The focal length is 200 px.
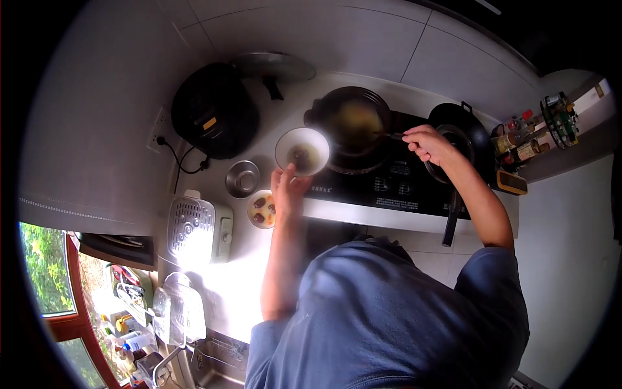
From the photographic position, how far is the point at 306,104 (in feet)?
2.516

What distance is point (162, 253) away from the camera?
55.1 cm

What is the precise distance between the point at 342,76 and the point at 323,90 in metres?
0.095

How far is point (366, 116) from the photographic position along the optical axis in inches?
22.39

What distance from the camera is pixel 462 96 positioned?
73.3cm

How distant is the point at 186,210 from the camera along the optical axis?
57.5cm

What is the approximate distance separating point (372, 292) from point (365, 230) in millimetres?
1229

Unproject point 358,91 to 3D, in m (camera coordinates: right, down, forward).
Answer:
(0.101, -0.309, 0.546)

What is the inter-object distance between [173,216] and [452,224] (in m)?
0.932

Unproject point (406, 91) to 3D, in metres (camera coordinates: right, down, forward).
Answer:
(0.340, -0.431, 0.712)

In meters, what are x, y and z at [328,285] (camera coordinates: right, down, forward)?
(0.006, 0.176, 0.355)

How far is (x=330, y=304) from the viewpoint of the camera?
10.83 inches

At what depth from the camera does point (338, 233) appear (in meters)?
1.311

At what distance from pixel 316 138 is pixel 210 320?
90.3 cm

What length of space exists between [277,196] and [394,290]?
0.949 ft

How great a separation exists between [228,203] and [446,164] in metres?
0.689

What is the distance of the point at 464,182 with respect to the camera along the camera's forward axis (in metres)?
0.333

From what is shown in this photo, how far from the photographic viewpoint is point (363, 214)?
25.92 inches
